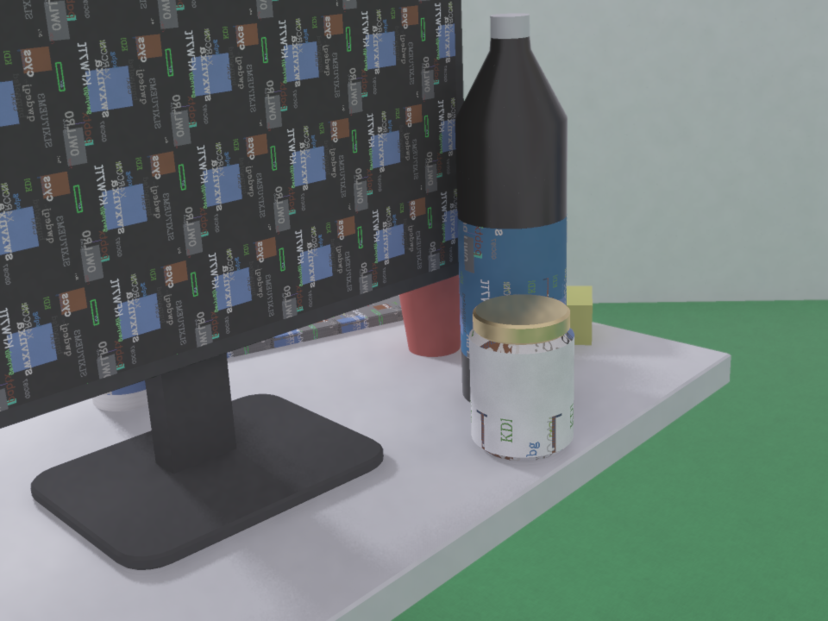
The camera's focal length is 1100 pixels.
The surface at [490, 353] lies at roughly 79.1 cm from the camera.
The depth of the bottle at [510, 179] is 83.2 cm.
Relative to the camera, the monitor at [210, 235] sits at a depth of 76.3 cm.
